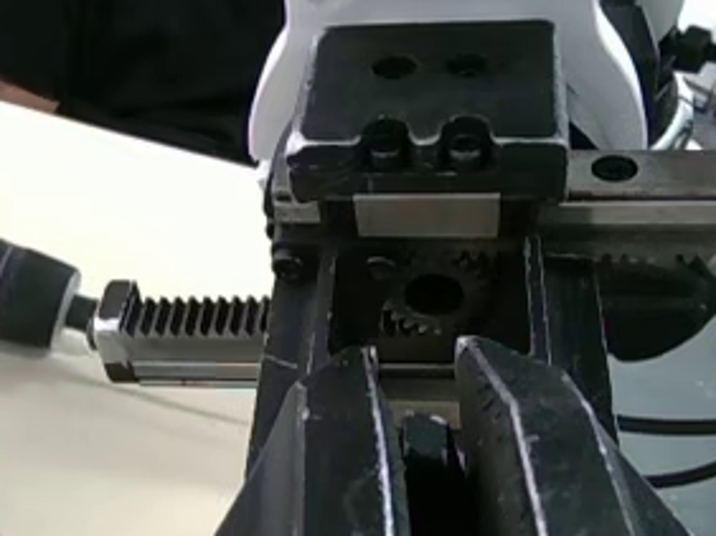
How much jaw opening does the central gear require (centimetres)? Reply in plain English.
The estimated width of the central gear is 1.4 centimeters.

